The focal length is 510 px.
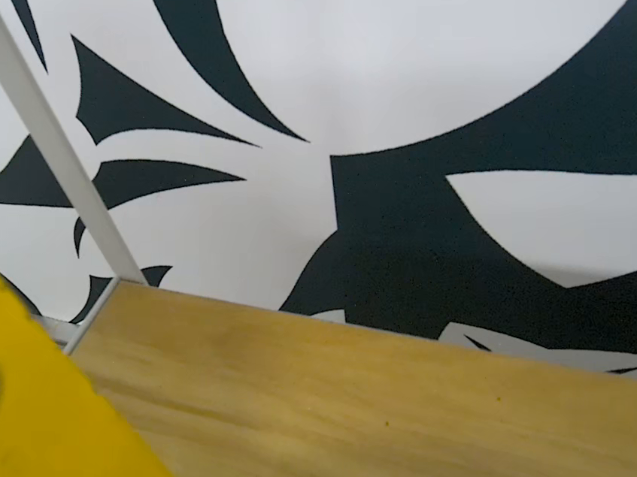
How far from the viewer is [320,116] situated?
0.263m

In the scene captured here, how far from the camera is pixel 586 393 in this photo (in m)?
0.121

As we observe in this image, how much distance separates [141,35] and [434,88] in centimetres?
14.9

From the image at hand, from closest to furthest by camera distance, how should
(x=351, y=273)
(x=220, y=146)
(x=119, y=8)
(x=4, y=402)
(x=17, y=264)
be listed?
(x=4, y=402)
(x=119, y=8)
(x=220, y=146)
(x=351, y=273)
(x=17, y=264)

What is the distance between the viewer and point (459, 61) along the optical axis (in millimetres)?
230

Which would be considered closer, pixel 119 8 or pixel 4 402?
pixel 4 402

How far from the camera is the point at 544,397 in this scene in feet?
0.398

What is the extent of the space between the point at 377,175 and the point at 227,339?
0.506ft

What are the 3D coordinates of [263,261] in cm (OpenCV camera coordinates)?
(-3.9, 1.5, 33.5)

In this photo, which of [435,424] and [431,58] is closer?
[435,424]

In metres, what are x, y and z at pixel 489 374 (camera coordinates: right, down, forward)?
(0.040, 0.031, 0.127)

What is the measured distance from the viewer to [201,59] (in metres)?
0.261

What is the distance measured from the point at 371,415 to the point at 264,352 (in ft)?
0.111

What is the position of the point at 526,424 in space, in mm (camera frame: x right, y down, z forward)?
(45, 39, 117)

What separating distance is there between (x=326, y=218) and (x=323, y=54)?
0.090m

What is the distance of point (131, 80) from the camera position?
278mm

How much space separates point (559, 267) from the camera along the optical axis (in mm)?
276

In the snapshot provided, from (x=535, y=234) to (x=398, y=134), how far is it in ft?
0.273

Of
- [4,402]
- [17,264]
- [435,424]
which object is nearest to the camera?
[4,402]

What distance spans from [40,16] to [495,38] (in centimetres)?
23.0

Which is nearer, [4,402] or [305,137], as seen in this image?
[4,402]

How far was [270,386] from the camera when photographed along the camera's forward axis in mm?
131

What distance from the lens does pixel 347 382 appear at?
0.130 metres
